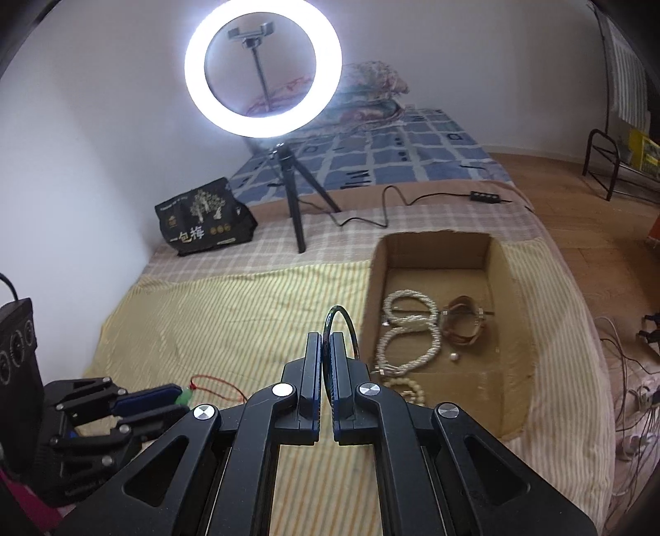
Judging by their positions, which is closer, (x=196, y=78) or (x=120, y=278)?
(x=196, y=78)

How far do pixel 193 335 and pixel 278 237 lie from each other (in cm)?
25.8

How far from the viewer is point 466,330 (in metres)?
0.270

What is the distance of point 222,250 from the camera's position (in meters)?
0.540

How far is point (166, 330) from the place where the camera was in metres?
0.406

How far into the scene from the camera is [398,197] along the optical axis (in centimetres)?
51.3

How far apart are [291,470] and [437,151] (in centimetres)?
87.4

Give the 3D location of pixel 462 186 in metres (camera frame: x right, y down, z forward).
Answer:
(0.314, -0.200, 0.493)

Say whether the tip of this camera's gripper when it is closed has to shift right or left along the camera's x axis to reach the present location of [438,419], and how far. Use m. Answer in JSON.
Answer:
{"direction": "right", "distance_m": 0.033}

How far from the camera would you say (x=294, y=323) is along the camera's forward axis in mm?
355

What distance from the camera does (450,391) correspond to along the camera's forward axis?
0.225m

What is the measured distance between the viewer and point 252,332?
1.183 ft

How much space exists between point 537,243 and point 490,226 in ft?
0.321

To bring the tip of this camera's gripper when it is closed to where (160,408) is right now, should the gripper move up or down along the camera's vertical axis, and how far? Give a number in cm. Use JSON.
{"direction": "down", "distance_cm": 4.9}

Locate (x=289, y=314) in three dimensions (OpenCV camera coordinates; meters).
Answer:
(-0.052, 0.059, 0.369)

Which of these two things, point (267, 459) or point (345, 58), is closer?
point (267, 459)

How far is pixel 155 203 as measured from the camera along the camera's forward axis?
2.084 feet

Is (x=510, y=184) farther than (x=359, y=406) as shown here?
Yes

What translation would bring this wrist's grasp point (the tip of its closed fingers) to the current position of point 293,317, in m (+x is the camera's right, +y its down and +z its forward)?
(-0.047, 0.026, 0.234)

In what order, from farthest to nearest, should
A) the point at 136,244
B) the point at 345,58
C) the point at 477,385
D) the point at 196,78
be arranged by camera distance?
the point at 345,58 → the point at 136,244 → the point at 196,78 → the point at 477,385

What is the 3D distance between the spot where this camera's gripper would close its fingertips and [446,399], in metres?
0.183

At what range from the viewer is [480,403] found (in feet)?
0.670

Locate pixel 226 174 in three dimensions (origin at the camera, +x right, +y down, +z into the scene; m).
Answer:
(-0.420, -0.426, 0.972)

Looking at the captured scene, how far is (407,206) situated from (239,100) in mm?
1071

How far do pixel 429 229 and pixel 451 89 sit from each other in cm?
133.4

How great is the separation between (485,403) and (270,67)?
5.601 feet

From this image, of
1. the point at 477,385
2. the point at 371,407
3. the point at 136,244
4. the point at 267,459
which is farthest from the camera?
the point at 136,244
